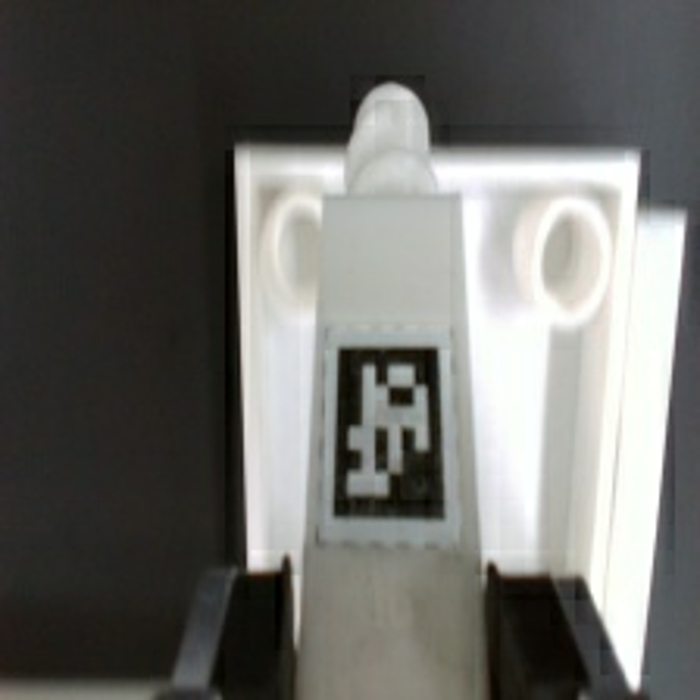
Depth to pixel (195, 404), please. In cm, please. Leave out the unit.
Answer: 24.8
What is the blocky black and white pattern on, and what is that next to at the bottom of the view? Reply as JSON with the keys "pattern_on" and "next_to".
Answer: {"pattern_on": "long pale bar", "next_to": "two dark gripper fingers"}
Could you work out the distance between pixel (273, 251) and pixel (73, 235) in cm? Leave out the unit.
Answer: 9.4
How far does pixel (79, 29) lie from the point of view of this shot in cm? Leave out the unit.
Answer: 21.8
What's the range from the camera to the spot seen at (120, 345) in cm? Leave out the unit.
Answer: 24.2
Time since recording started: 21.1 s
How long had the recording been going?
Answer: The recording had been going for 21.1 seconds.
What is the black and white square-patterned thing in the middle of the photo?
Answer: A printed fiducial marker
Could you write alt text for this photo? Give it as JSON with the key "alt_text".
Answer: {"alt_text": "A pale bar with a black and white marker sits between two dark gripper fingers, above a bright white object with ring shapes at its far corners, against a dark background."}
